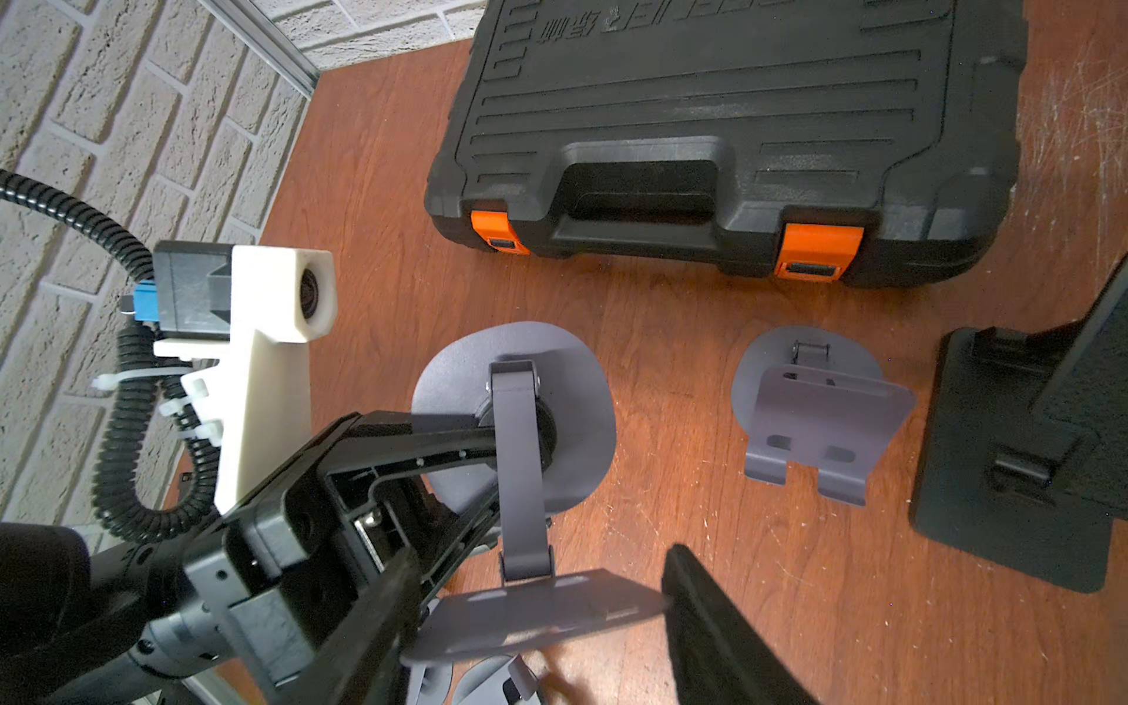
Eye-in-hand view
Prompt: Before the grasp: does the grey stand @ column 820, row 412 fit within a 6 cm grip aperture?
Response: No.

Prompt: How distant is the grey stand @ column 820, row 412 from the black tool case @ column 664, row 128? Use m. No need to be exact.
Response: It comes to 0.18 m.

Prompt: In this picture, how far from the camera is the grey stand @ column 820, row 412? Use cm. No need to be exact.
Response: 20 cm, roughly.

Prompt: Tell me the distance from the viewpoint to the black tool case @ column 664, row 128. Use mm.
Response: About 255 mm from the camera.

